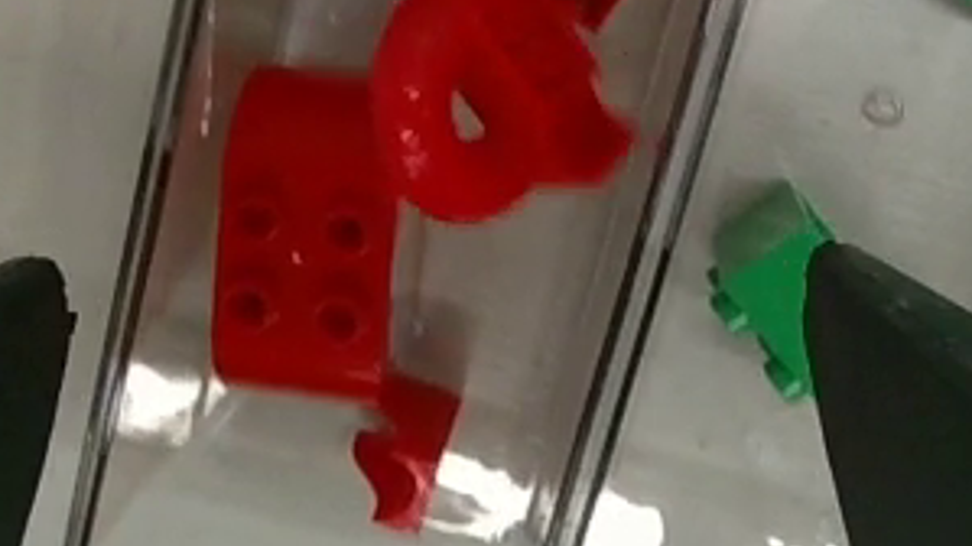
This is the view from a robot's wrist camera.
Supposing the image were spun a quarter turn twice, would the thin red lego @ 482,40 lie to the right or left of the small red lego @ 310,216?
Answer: left
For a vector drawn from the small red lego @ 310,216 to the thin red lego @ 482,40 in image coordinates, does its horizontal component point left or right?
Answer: right
